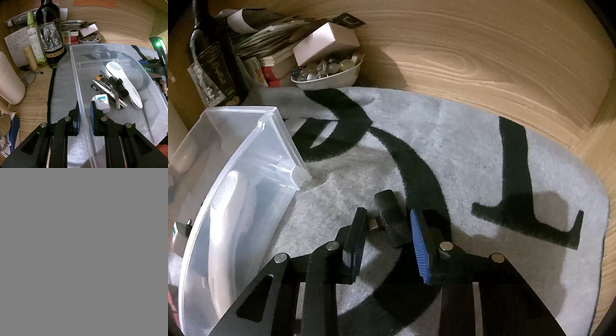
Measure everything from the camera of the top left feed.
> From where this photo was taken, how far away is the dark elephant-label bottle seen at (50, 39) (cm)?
17.5 centimeters
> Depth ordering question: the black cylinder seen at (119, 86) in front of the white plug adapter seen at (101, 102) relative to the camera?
no
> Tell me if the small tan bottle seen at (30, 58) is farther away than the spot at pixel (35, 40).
yes
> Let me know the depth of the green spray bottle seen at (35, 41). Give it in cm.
19.0 centimeters
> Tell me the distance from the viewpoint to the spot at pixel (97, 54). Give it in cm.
21.8 centimeters
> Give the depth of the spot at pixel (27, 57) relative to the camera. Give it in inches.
8.5 inches
